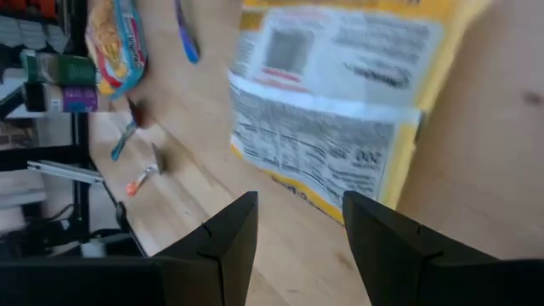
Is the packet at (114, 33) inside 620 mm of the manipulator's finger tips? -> yes
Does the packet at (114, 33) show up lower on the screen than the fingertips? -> no
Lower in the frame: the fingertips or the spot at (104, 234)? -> the spot at (104, 234)
